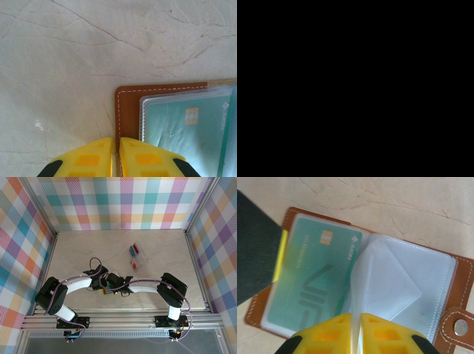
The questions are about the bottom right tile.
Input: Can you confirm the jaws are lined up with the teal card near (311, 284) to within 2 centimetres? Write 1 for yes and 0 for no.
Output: 0
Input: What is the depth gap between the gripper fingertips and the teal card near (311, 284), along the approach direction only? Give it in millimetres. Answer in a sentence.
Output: Ignoring sideways offset, the teal card near (311, 284) is ahead of the fingertips along the gripper's pointing direction by 26 millimetres.
